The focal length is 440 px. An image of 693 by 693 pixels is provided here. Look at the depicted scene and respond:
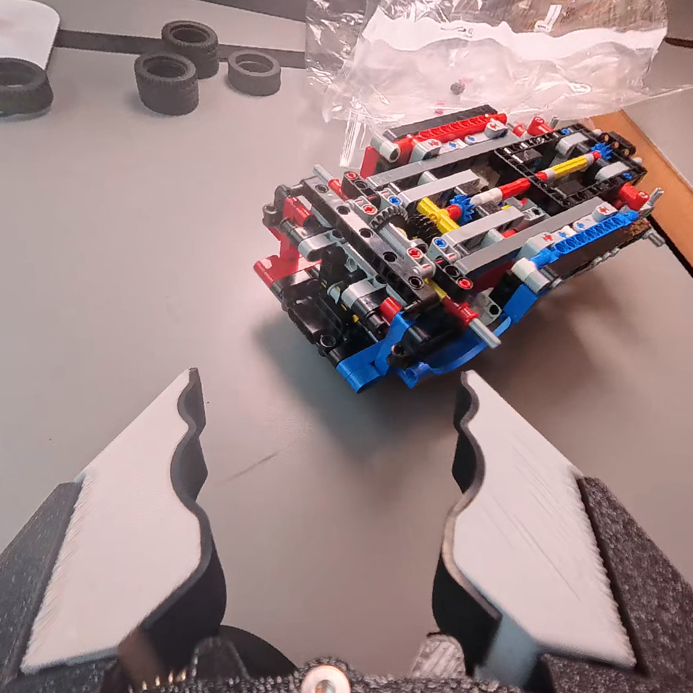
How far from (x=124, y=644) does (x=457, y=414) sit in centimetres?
10.0

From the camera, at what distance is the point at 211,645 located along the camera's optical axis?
0.053 m

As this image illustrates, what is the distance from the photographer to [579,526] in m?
0.076

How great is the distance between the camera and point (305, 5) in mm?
482

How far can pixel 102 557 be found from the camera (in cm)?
6.6

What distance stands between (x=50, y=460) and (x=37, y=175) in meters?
0.197

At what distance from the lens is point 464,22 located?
39.8cm

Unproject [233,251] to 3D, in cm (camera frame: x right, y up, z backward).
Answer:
(-7.0, 5.4, -27.6)

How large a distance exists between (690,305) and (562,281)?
0.625 feet

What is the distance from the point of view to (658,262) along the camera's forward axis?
1.155 feet

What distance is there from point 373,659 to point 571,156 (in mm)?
295

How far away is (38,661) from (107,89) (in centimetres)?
40.6

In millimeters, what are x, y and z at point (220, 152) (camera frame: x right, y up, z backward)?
(-92, 133, -335)

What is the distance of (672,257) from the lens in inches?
14.19

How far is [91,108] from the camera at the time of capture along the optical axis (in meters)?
0.336

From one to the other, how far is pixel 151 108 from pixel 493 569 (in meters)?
0.389

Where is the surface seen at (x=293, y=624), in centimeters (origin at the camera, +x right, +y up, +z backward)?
(-2.1, -11.0, -15.5)

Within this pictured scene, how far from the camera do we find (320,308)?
8.70 inches
